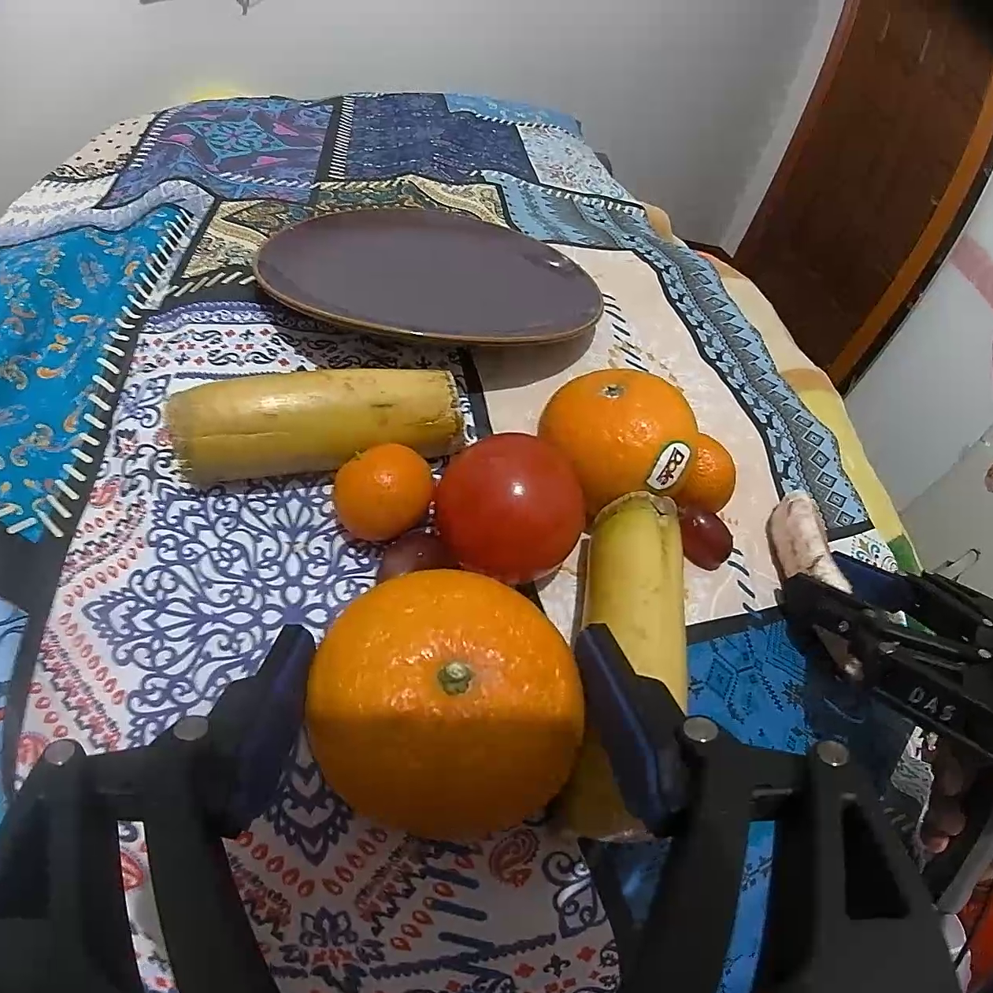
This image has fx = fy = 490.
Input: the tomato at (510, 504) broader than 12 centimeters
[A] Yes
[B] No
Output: [B]
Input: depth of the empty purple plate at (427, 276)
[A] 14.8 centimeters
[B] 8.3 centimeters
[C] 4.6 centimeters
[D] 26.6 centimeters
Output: [D]
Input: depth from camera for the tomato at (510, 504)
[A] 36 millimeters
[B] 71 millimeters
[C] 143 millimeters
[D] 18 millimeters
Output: [C]
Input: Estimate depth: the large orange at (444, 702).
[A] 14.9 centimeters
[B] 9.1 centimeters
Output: [B]
